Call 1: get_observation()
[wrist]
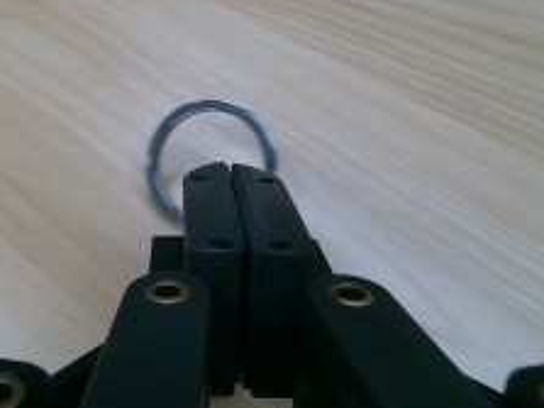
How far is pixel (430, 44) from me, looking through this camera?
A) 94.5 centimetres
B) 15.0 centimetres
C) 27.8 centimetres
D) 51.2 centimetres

B

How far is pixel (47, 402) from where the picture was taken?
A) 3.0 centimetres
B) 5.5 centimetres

B

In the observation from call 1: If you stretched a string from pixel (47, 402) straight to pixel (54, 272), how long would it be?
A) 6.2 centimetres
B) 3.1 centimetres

A

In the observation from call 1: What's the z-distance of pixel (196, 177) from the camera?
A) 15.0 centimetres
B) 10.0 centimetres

B

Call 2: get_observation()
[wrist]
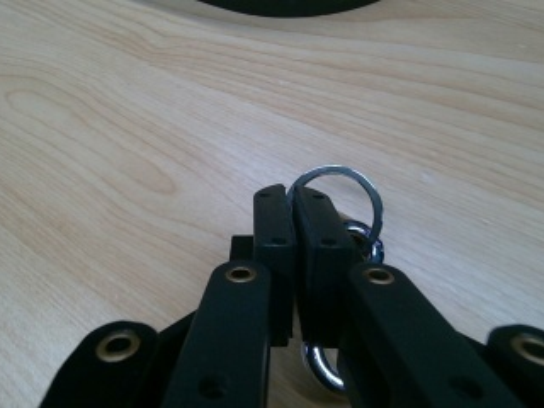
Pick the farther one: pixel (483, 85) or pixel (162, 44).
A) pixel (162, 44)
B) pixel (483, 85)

A

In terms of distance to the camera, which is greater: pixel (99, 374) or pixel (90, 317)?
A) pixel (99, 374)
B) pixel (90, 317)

B

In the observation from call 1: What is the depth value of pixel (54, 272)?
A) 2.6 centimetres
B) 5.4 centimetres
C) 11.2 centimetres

C

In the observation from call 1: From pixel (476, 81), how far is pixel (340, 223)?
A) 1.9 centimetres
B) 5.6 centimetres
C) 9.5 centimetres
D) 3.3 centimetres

B

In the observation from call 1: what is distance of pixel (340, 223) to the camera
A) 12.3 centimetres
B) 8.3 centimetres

A

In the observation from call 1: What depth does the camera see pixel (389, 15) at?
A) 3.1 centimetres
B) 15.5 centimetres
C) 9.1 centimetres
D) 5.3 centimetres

B

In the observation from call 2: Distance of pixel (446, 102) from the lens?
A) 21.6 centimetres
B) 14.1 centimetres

B

